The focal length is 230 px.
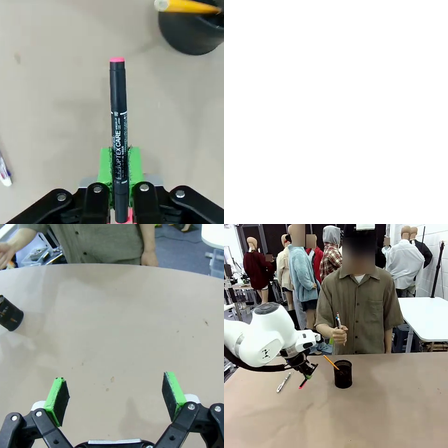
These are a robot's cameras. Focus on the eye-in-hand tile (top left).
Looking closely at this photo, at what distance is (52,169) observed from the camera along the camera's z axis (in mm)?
261

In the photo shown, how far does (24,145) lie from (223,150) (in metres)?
0.233

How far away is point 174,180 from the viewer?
0.829ft

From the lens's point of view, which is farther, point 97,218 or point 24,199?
point 24,199

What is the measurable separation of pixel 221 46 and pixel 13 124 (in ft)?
0.856

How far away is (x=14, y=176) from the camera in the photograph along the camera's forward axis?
0.265m

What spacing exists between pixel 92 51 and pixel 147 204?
18.9cm

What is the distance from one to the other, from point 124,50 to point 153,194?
0.579ft

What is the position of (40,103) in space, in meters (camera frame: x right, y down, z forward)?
(-0.081, -0.009, 0.258)

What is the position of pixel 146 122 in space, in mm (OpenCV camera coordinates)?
(38, 11, 251)

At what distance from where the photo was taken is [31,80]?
0.844ft

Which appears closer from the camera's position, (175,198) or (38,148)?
(175,198)

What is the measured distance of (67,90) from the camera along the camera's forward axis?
25.5 cm

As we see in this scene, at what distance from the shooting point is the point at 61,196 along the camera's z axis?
0.112 meters

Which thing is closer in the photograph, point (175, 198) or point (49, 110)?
point (175, 198)

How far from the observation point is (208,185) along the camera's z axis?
0.822 feet

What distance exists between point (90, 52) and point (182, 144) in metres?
0.145

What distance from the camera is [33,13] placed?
0.827 feet

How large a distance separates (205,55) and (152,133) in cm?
10.6

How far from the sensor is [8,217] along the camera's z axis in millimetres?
268

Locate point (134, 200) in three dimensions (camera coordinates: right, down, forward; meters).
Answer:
(0.011, 0.043, 0.107)
